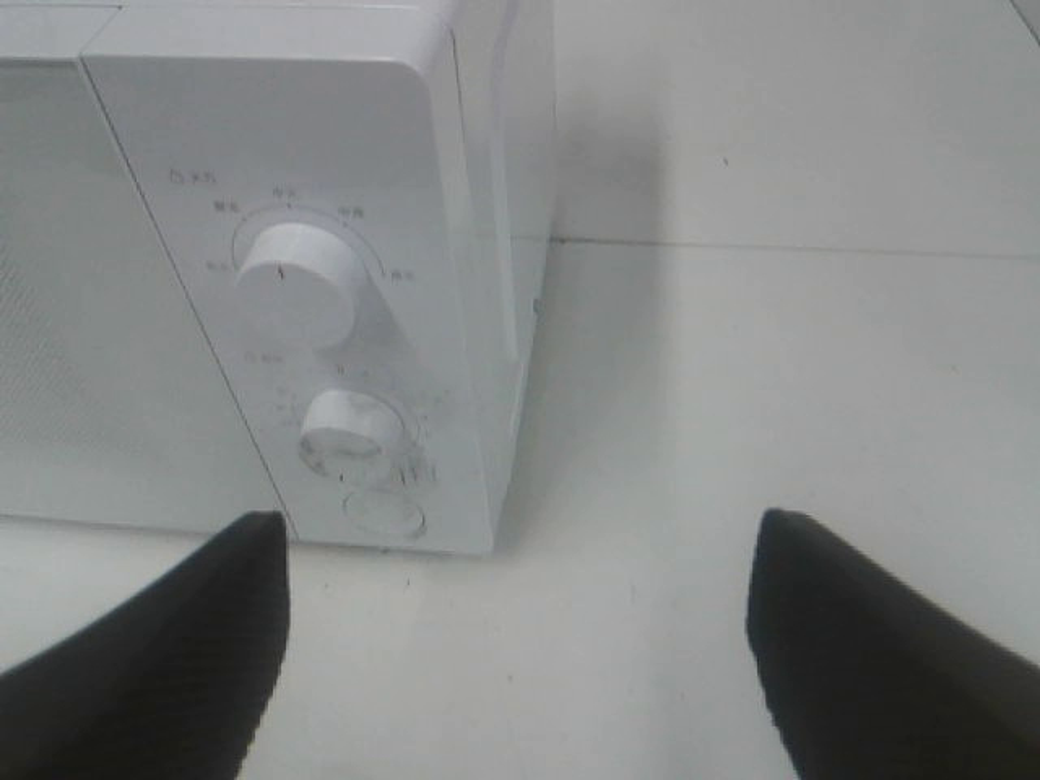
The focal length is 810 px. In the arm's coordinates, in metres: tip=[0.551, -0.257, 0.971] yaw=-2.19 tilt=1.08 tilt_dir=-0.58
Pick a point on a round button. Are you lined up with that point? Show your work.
Round button: pixel (301, 280)
Where the gripper would land, going straight down: below the image
Gap right in the image ≈ -0.066 m
Gap up in the image ≈ 0.120 m
Image right, in the arm's axes = (cos(yaw), sin(yaw)) = (cos(-2.19), sin(-2.19)) = (-0.580, -0.814)
Image up, in the arm's axes = (-sin(yaw), cos(yaw)) = (0.814, -0.580)
Move = gap right × image right + gap up × image up = -0.066 × (-0.580, -0.814) + 0.120 × (0.814, -0.580) = (0.136, -0.016) m
Target = tip + move = (0.551, -0.257) + (0.136, -0.016) = (0.687, -0.273) m
Distance to move = √(0.136² + (-0.016)²) = 0.137 m
Lined up (within 0.02 m)? 0.137 ≥ 0.02, so no
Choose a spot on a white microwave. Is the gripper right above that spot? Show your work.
White microwave: pixel (277, 210)
Where the gripper would land, going straight down: below the image
Gap right in the image ≈ -0.073 m
Gap up in the image ≈ 0.138 m
Image right, in the arm's axes = (cos(yaw), sin(yaw)) = (cos(-2.19), sin(-2.19)) = (-0.580, -0.814)
Image up, in the arm's axes = (-sin(yaw), cos(yaw)) = (0.814, -0.580)
Move = gap right × image right + gap up × image up = -0.073 × (-0.580, -0.814) + 0.138 × (0.814, -0.580) = (0.155, -0.021) m
Target = tip + move = (0.551, -0.257) + (0.155, -0.021) = (0.706, -0.278) m
Distance to move = √(0.155² + (-0.021)²) = 0.156 m
Lined up (within 0.02 m)? 0.156 ≥ 0.02, so no
